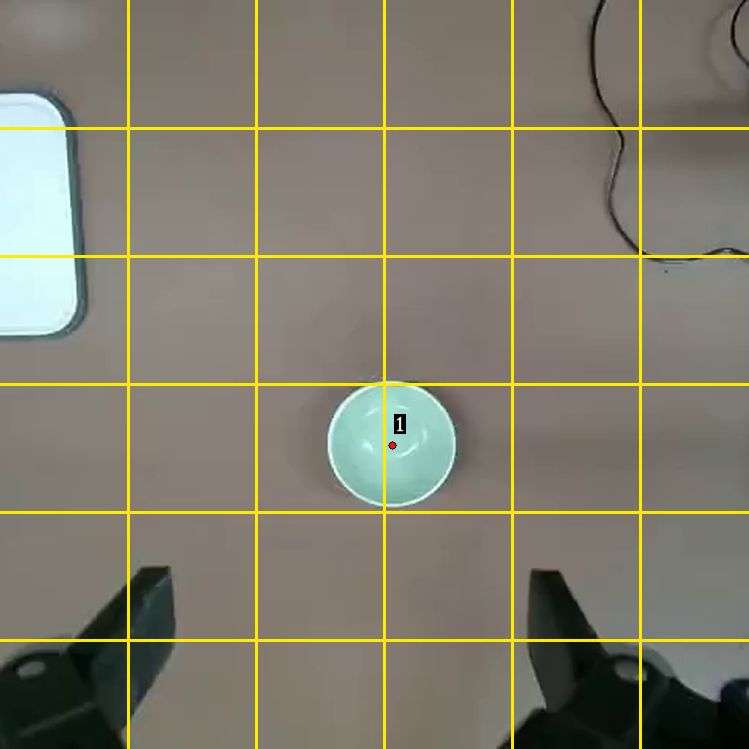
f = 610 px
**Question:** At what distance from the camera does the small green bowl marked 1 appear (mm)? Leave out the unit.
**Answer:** 613

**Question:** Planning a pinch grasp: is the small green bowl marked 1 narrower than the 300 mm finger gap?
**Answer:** yes

